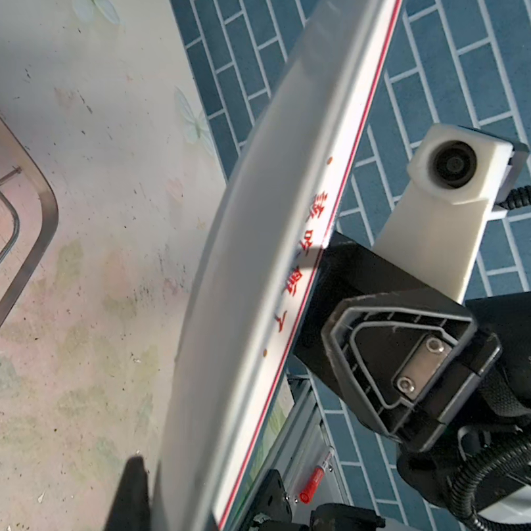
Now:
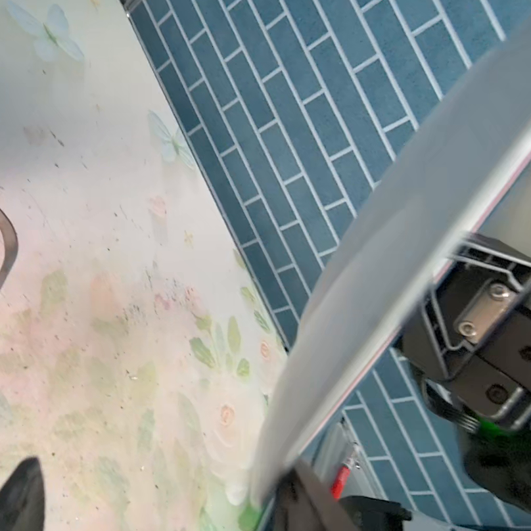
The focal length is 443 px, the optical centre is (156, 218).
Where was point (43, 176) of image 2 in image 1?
[70, 142]
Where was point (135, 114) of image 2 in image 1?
[162, 89]
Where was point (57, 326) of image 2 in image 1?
[70, 299]
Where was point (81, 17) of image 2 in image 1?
out of view
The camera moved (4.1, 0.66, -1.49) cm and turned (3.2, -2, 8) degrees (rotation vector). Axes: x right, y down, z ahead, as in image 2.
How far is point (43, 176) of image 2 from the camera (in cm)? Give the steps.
Match in image 1: (70, 142)
Lens distortion: small
Corrected for the turn = (70, 142) rotated by (-3.2, 2, -8) degrees = (79, 179)
Shift in x = 79 - 43 = 36 px
Pixels from centre = 79 - 156 = -77 px
Depth = (focal length * move right - pixels from centre * move ahead) / shift = (443 * 4.1 - (-77) * (-1.49)) / 36 = (1816.3 - 114.73) / 36 = 1701.57 / 36 = 47.3 cm
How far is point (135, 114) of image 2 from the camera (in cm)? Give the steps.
Match in image 1: (162, 89)
Lens distortion: small, but non-square pixels can throw off triangulation
Depth ≈ 64.7 cm
